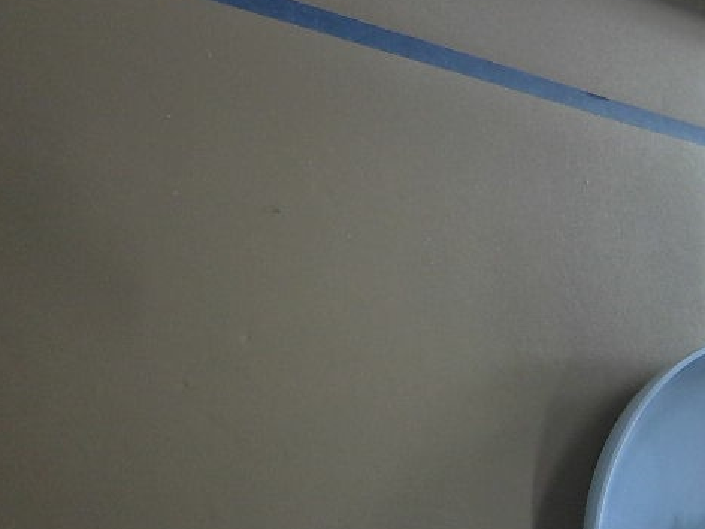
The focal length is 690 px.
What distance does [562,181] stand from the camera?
0.34 m

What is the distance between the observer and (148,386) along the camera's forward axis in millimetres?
262

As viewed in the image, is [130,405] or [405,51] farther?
[405,51]

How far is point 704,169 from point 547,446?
0.18 m

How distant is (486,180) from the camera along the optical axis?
323mm

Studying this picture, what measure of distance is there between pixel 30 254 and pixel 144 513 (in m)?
0.10

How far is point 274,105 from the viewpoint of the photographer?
11.23 inches

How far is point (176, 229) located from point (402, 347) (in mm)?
107

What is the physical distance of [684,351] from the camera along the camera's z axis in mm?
366

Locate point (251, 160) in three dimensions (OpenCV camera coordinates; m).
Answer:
(-0.040, -0.041, 0.281)

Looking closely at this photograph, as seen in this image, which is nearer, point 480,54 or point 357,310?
point 357,310

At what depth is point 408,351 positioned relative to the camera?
304mm

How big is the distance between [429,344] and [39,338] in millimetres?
157

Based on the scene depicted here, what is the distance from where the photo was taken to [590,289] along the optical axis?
34.4cm

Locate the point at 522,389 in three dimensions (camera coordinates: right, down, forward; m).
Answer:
(0.080, 0.059, 0.325)

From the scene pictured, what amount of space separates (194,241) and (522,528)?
0.20 metres

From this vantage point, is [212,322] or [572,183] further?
[572,183]

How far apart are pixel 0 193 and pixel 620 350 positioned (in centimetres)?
28.7

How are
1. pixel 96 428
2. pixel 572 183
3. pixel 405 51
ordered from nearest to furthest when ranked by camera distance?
1. pixel 96 428
2. pixel 405 51
3. pixel 572 183

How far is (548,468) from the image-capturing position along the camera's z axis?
328 millimetres

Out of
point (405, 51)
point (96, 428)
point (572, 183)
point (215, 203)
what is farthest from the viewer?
point (572, 183)

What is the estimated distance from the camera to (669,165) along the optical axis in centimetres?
36.8

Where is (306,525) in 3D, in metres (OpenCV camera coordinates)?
(-0.018, 0.106, 0.281)
